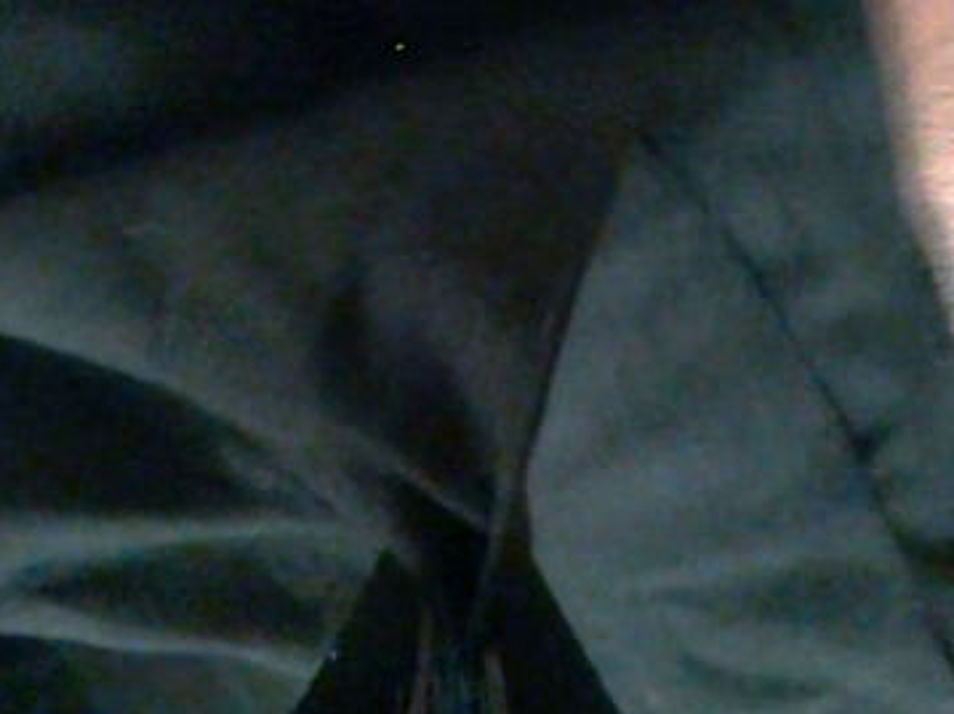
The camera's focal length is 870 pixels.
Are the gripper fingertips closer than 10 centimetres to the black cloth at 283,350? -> yes
